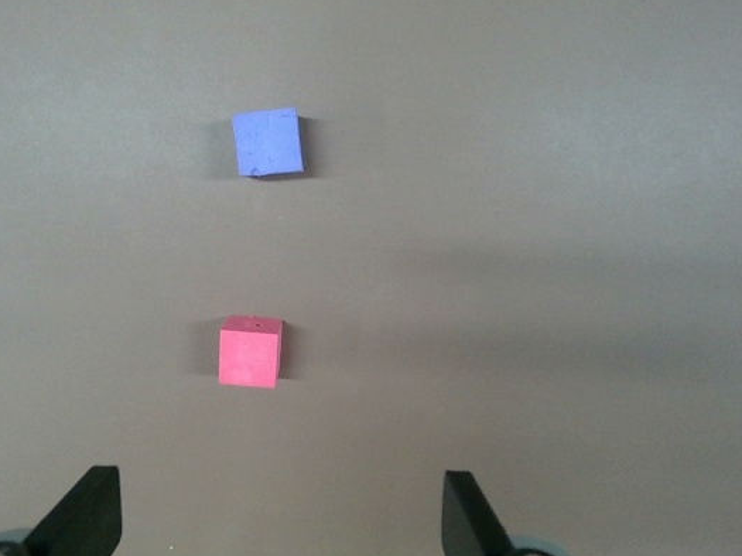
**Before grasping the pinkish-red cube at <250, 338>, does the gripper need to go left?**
yes

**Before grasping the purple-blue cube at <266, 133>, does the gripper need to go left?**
yes

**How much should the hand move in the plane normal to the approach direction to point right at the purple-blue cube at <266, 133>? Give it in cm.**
left 3.9 cm, up 18.4 cm

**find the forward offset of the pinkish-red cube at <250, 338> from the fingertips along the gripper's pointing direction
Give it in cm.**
39.9 cm

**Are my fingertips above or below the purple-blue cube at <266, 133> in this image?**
below

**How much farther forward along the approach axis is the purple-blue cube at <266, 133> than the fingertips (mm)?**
378 mm

